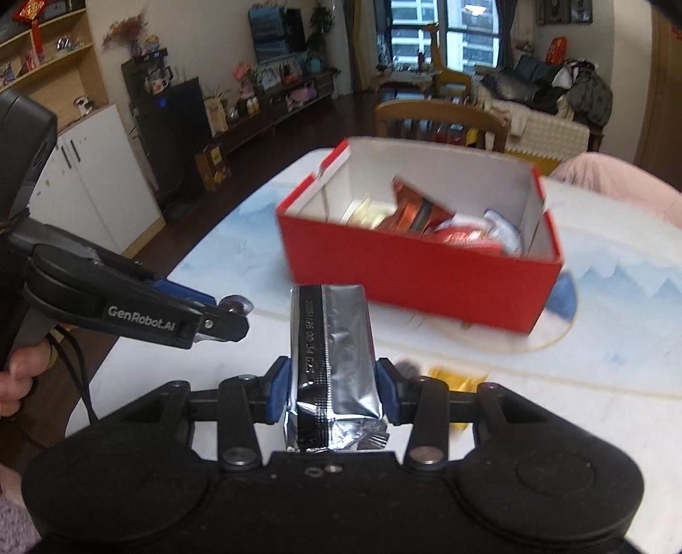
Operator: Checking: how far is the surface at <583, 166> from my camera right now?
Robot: Maybe 23.5 inches.
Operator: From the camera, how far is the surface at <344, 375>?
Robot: Looks like 5.3 inches.
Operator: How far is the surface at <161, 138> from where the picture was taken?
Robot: Maybe 71.1 inches.
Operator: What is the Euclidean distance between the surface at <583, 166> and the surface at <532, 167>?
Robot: It comes to 19.5 inches.
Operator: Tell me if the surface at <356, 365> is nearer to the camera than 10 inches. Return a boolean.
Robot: True
